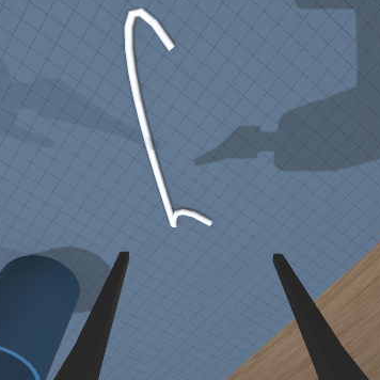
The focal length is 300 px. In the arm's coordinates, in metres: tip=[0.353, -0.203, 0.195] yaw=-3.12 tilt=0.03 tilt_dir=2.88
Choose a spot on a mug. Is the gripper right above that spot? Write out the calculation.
Mug: pixel (11, 324)
Going straight down, the gripper lands at: (192, 178)
Gap right in the image ≈ -0.127 m
Gap up in the image ≈ -0.080 m
Image right, in the arm's axes = (cos(yaw), sin(yaw)) = (cos(-3.12), sin(-3.12)) = (-1.000, -0.022)
Image up, in the arm's axes = (-sin(yaw), cos(yaw)) = (0.022, -1.000)
Move = gap right × image right + gap up × image up = -0.127 × (-1.000, -0.022) + (-0.080) × (0.022, -1.000) = (0.125, 0.083) m
Target = tip + move = (0.353, -0.203) + (0.125, 0.083) = (0.478, -0.120) m
Length of the move = √(0.125² + 0.083²) = 0.150 m
Lined up (within 0.02 m)? 0.150 ≥ 0.02, so no
